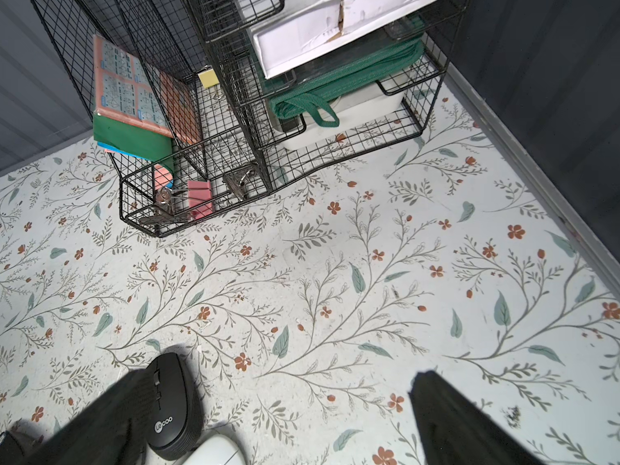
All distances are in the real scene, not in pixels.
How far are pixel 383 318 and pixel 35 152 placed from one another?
731 mm

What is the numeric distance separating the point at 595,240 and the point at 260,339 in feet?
1.357

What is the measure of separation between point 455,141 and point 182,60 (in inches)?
18.68

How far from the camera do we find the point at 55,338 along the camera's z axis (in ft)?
1.192

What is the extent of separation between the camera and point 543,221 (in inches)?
12.98

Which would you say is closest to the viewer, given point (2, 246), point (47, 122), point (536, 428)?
point (536, 428)

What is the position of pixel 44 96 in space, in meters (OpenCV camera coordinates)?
(-0.470, -0.225, 0.443)

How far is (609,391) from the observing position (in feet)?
0.885

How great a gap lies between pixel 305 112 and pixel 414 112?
172mm

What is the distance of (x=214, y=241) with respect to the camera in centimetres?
38.3

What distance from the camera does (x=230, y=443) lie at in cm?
27.9

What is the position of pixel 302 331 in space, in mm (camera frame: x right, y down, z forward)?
(-11, 107, 323)

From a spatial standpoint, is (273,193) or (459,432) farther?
(273,193)

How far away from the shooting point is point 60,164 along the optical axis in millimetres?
490

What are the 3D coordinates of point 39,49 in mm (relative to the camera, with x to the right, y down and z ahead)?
(-422, -267, 388)

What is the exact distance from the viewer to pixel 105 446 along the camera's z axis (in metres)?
0.069

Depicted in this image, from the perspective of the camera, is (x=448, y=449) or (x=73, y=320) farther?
(x=73, y=320)

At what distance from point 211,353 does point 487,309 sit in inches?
12.27

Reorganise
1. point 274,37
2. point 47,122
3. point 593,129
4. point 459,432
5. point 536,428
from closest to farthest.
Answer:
point 459,432
point 274,37
point 536,428
point 593,129
point 47,122

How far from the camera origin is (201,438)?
296 mm

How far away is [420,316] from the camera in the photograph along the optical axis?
0.311 metres

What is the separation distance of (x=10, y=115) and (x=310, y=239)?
1.915 feet

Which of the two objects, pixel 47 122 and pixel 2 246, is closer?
pixel 2 246
